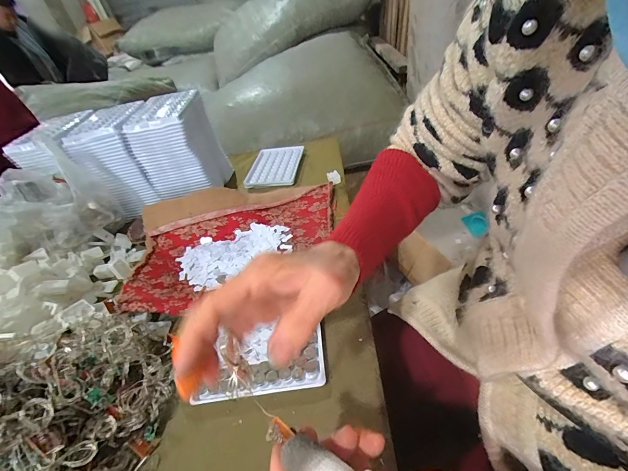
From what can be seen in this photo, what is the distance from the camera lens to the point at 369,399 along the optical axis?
267 mm

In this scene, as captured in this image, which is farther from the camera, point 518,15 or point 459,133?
point 459,133

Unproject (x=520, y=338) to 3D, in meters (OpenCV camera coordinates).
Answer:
(0.139, 0.070, 0.209)

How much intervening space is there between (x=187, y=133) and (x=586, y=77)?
0.44 meters

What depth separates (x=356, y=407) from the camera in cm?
26.5

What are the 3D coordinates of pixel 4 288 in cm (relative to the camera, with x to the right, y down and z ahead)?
(-30.5, 5.2, 30.6)

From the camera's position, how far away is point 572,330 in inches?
6.35

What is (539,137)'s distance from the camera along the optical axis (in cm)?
19.9

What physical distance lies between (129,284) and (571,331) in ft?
1.35

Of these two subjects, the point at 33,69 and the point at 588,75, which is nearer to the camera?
the point at 588,75

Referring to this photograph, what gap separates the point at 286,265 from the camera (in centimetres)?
20.5

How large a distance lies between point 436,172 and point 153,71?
181.7cm

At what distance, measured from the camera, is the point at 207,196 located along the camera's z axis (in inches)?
18.18

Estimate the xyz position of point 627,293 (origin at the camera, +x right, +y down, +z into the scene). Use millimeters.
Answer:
(140, 26, 138)

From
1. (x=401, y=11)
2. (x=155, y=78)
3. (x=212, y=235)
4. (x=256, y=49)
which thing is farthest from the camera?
(x=256, y=49)

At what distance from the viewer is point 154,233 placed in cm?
43.8

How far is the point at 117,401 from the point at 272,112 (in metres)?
1.30

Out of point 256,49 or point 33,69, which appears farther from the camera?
point 256,49

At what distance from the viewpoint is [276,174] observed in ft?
1.85

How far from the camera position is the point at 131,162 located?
44.5 centimetres

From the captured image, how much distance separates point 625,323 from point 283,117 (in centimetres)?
139.0

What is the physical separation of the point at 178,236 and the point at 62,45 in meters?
1.09

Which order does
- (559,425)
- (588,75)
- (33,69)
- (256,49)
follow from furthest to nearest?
1. (256,49)
2. (33,69)
3. (559,425)
4. (588,75)
